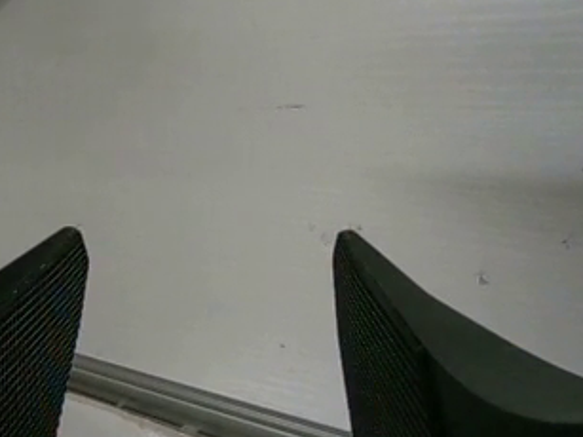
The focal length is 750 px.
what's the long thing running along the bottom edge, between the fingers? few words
a grey metal-looking rail or trim
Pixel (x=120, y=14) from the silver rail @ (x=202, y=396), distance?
Approximately 20.3 centimeters
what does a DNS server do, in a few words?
turns domain names into IP addresses
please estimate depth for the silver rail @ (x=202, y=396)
Approximately 39.6 centimeters
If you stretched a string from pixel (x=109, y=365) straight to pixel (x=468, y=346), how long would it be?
Approximately 37.0 centimeters
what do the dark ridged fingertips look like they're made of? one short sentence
They look like black rubber or plastic.
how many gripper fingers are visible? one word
Two
